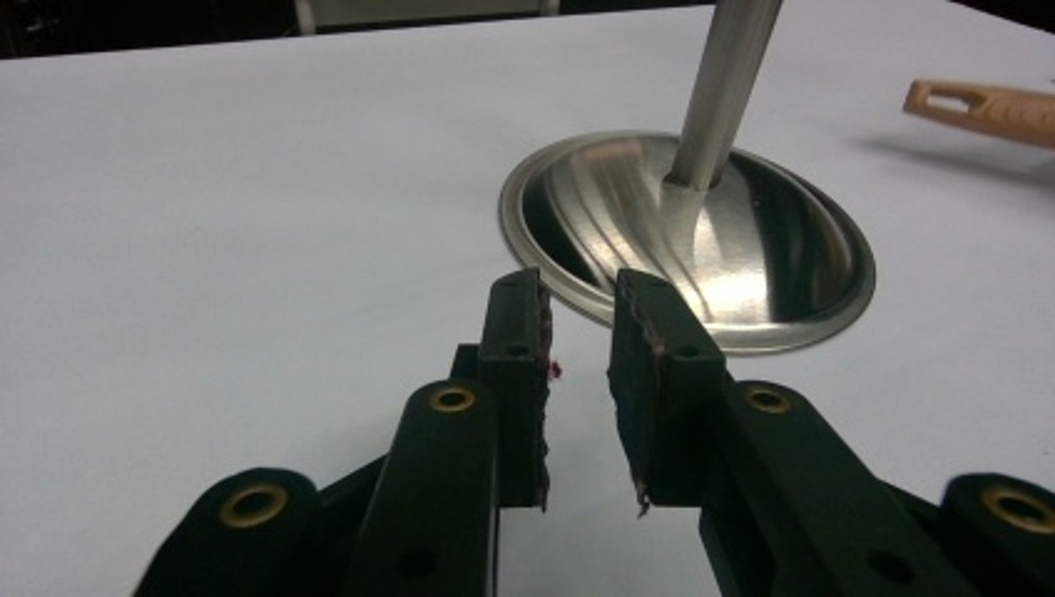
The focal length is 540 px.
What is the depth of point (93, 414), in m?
0.139
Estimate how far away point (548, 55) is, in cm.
35.4
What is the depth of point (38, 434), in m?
0.134
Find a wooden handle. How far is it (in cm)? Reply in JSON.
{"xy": [1006, 113], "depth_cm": 24.9}
